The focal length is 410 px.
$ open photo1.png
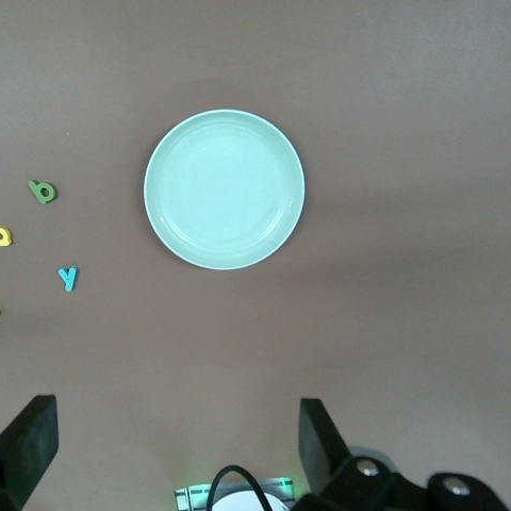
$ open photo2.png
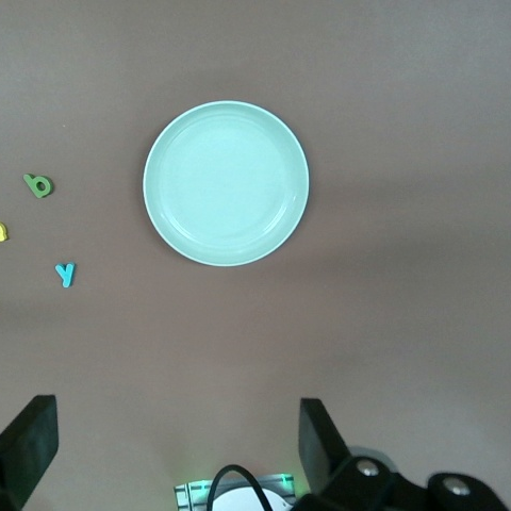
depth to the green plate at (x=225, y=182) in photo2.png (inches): 20
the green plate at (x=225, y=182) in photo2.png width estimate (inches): 8
